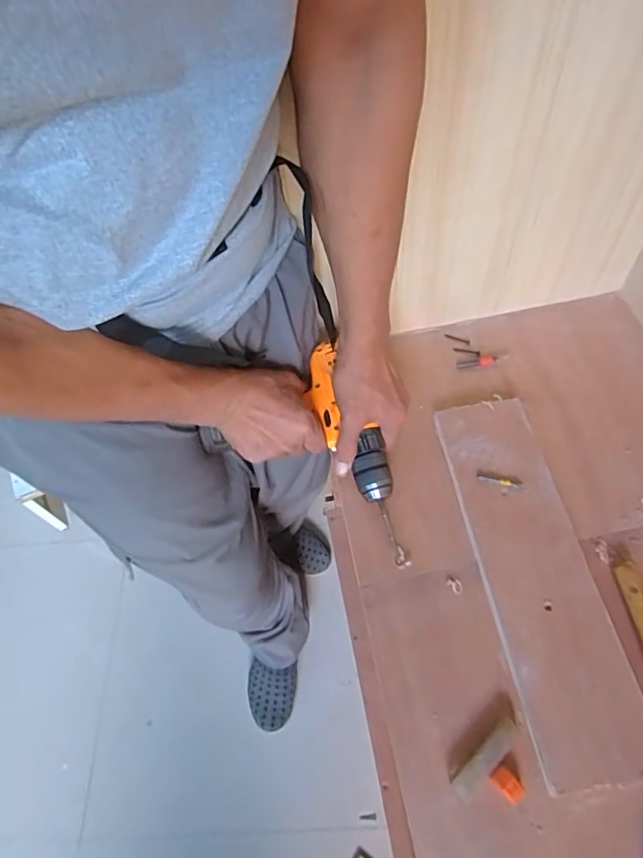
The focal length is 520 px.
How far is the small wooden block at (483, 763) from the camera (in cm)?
45.3
